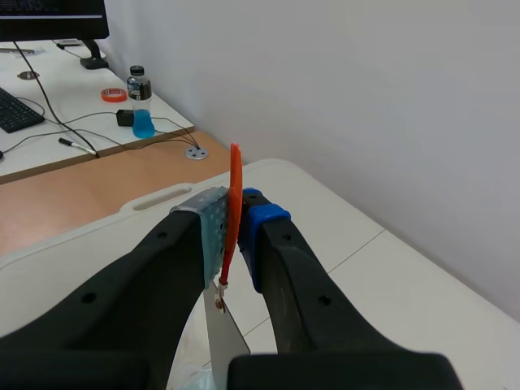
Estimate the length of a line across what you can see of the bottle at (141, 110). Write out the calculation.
Real size ≈ 22.6 cm
Edge pixels: (136, 66), (145, 137)
Apparent size = √((145 − 136)² + (137 − 66)²) = 72 px
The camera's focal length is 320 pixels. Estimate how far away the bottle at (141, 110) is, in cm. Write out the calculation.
Distance = focal length × real size ÷ apparent size = 320 × 22.6 ÷ 72 = 100.4 cm
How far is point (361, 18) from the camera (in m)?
0.592
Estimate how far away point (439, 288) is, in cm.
47.1
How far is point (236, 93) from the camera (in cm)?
94.2
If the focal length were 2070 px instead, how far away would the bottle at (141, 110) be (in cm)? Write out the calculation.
Distance = focal length × real size ÷ apparent size = 2070 × 22.6 ÷ 72 = 649.8 cm
